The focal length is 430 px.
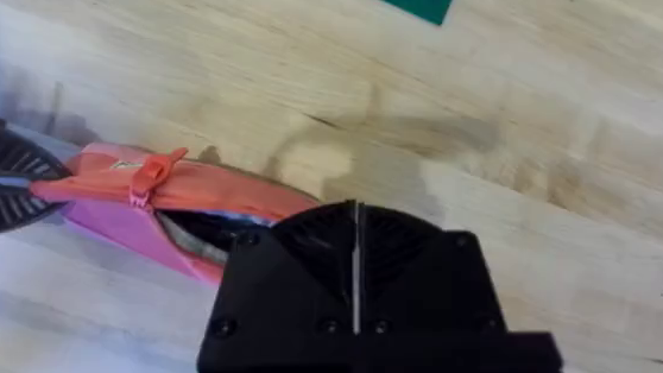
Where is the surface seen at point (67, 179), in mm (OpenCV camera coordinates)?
(-170, -4, 289)

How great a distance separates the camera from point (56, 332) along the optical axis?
38.6 cm

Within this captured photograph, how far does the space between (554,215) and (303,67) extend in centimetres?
26.2

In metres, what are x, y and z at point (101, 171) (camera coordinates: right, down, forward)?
(-0.154, -0.010, 0.299)

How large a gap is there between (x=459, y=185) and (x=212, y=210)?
0.716ft

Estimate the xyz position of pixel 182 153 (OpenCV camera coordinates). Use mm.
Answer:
(-107, -24, 317)

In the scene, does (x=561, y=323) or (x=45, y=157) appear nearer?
(x=45, y=157)

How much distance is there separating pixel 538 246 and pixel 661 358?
162 mm

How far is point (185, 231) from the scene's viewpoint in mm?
301

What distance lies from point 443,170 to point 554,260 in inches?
5.24

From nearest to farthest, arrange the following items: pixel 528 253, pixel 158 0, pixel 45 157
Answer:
pixel 45 157 → pixel 158 0 → pixel 528 253

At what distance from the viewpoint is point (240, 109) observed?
375 millimetres

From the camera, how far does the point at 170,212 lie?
11.83 inches

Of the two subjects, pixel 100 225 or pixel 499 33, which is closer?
pixel 100 225

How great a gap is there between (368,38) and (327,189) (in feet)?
0.448

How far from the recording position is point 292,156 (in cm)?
37.9

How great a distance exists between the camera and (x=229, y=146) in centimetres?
37.8

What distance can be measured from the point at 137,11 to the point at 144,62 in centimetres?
4.3

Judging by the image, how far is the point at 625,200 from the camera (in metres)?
0.390

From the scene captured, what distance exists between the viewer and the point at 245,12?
36.9cm

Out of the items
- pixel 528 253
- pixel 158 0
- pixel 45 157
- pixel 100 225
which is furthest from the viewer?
pixel 528 253

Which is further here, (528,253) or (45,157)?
(528,253)

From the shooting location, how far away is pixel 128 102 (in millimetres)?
373
